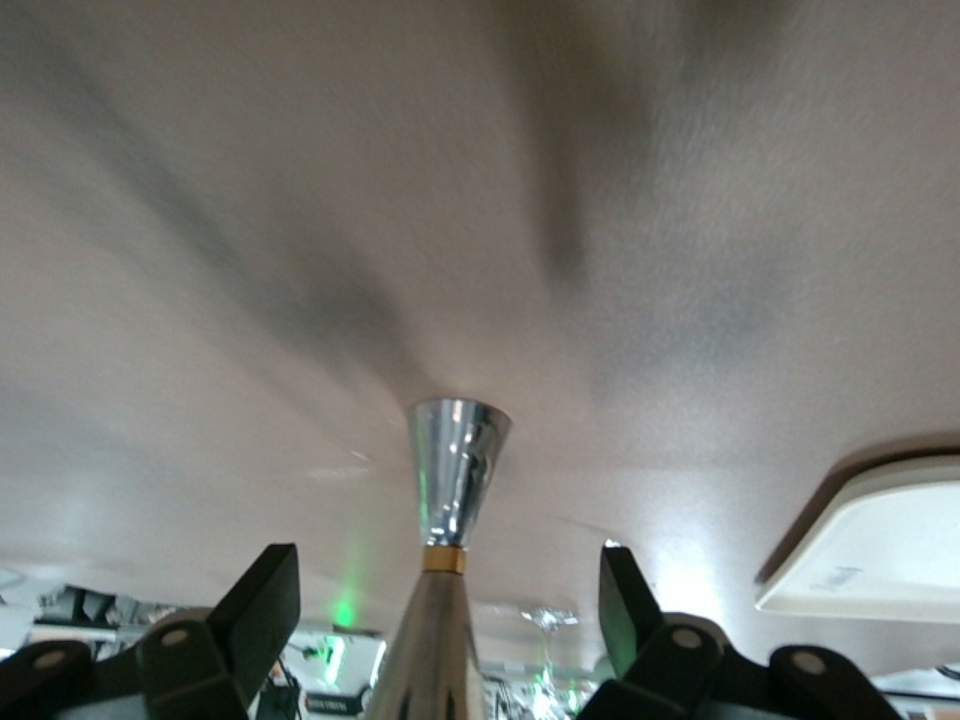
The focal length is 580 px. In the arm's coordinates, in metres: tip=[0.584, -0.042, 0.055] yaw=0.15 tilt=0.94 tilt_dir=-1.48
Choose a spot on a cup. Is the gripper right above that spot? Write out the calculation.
Cup: pixel (452, 497)
Spot straight below the gripper: (466, 391)
Offset right in the picture ≈ -0.004 m
Offset up in the picture ≈ -0.024 m
Picture right, in the arm's axes = (cos(yaw), sin(yaw)) = (cos(0.15), sin(0.15)) = (0.989, 0.149)
Picture up, in the arm's axes = (-sin(yaw), cos(yaw)) = (-0.149, 0.989)
Move = offset right * picture right + offset up * picture up = -0.004 * (0.989, 0.149) + (-0.024) * (-0.149, 0.989) = (0.000, -0.024) m
Goal = tip + move = (0.584, -0.042) + (0.000, -0.024) = (0.584, -0.066) m
Length of the move = sqrt(0.000^2 + (-0.024)^2) = 0.024 m
Lined up (within 0.02 m)? 0.024 >= 0.02, so no
